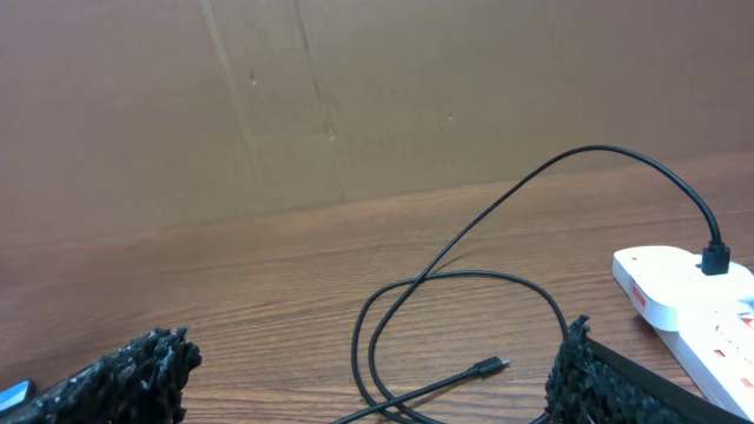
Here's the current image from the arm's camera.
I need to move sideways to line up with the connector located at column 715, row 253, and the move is 231 mm right.
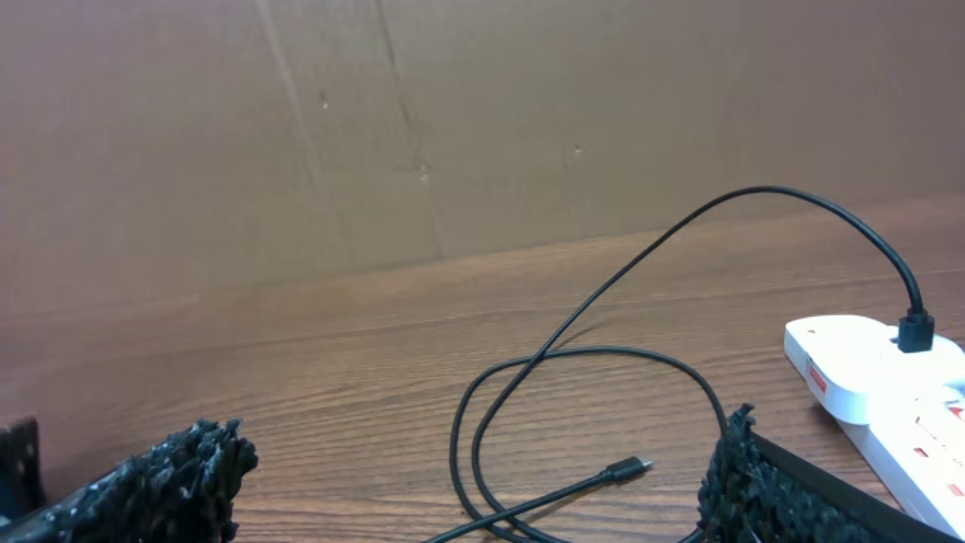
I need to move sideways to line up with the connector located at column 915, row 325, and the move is 231 mm right.
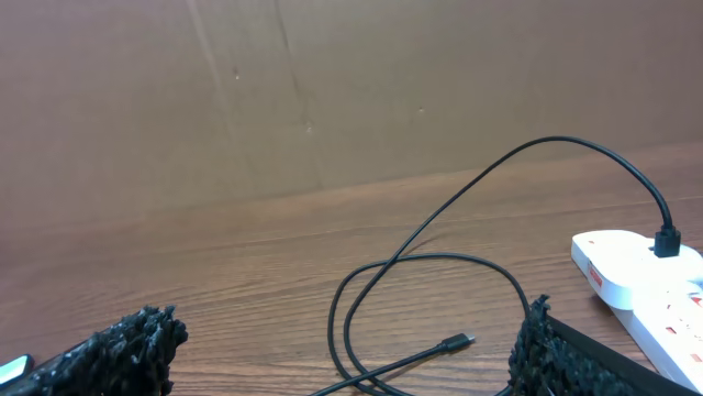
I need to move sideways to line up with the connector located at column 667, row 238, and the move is 231 mm right.
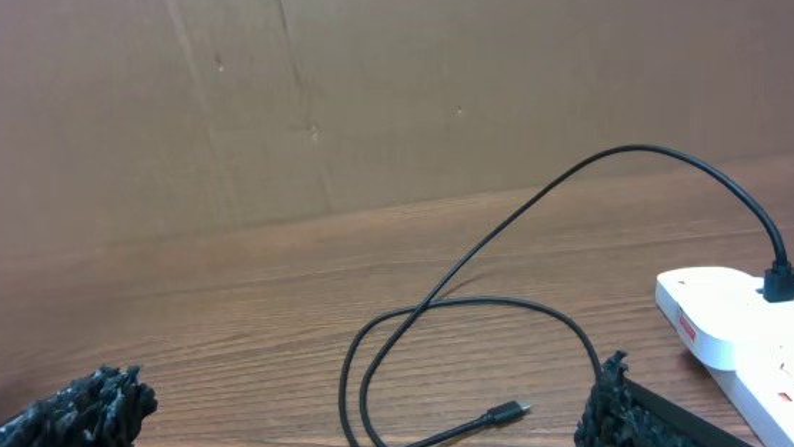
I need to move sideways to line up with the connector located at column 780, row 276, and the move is 231 mm right.
